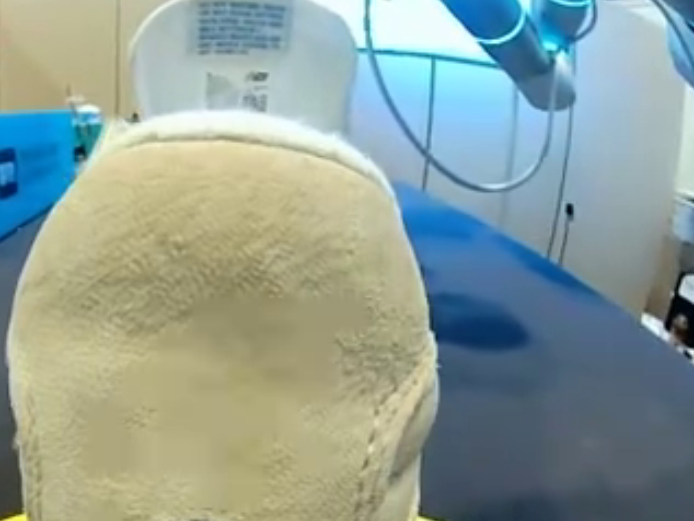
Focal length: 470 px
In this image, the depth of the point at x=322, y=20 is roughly 14 centimetres.
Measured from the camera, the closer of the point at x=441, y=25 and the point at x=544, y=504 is the point at x=544, y=504.
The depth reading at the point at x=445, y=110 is 213 centimetres.
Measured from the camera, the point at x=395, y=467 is 6 centimetres away.
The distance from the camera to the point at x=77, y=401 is 5 centimetres.
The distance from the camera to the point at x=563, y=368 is 28 centimetres.
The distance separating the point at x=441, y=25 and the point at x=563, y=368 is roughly 162 centimetres.
